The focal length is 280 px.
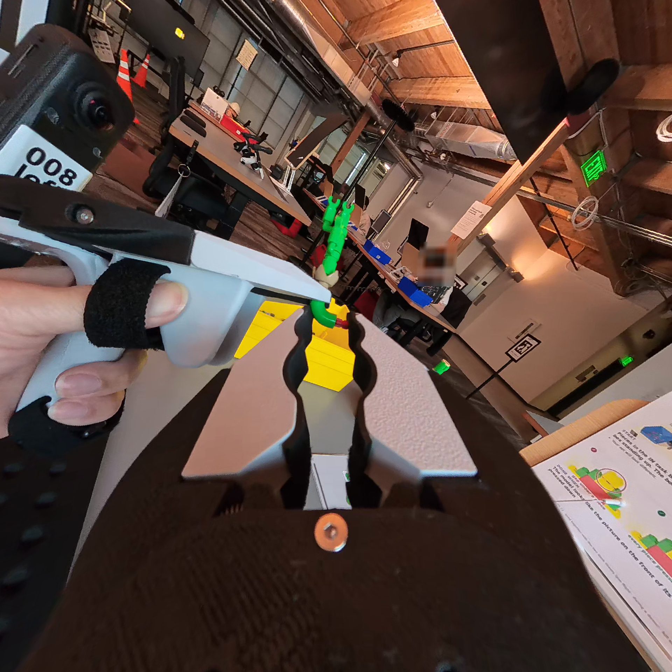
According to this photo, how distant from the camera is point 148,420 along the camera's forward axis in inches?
11.61

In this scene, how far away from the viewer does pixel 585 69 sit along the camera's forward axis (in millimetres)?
2598

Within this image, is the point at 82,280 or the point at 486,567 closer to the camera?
the point at 486,567

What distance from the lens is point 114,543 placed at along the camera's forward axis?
5.2cm

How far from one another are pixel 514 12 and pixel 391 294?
90.52 inches

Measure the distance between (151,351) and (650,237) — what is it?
5250mm

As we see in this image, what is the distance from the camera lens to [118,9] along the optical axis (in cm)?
465.7

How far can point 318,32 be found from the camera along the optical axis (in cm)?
490.8

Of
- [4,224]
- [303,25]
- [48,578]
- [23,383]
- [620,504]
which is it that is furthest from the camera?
[303,25]

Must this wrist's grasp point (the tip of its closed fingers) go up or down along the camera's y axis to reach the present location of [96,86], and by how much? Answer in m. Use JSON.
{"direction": "up", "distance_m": 0.111}

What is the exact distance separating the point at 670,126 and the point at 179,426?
4491mm

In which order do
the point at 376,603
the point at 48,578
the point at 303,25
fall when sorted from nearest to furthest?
the point at 376,603, the point at 48,578, the point at 303,25

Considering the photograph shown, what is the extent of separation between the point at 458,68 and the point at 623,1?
8.225 feet

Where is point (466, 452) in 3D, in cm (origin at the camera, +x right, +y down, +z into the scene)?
(3.1, 2.8, 6.8)

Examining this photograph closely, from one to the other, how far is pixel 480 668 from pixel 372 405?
0.166 ft

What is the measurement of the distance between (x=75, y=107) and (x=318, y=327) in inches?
21.70

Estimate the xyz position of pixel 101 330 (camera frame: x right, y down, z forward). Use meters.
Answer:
(-0.089, -0.002, 0.107)

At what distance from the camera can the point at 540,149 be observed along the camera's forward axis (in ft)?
9.779

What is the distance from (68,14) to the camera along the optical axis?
16.34 inches

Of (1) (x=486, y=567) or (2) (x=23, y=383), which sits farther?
(2) (x=23, y=383)

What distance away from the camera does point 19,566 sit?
16.5 centimetres

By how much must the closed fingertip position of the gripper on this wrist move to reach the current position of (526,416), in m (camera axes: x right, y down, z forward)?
(1.013, 0.440, 1.347)

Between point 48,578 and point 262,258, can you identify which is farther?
point 48,578

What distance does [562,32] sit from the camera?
2.353 meters

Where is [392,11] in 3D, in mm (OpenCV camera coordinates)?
(805, -4651, 4040)

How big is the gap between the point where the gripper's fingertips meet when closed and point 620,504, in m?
0.492

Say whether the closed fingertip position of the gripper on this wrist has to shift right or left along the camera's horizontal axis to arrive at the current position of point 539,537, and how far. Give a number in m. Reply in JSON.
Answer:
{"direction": "right", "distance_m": 0.040}
